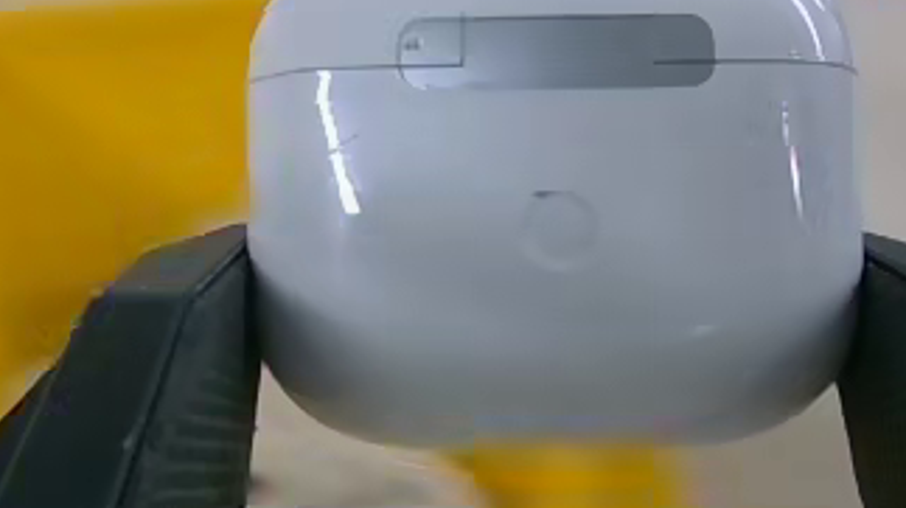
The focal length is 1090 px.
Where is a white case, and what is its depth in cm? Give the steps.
Location: (559, 211)
Edges: (252, 191), (855, 178)
Size in the image = sqrt((855 - 252)^2 + (191 - 178)^2) = 603 px
Actual size: about 5.1 cm
Distance = focal length * actual size / size in the image = 1090 * 5.1 / 603 = 9.2 cm
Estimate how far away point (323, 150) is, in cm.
9.1
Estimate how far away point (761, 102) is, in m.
0.090
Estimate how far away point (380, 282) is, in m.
0.090
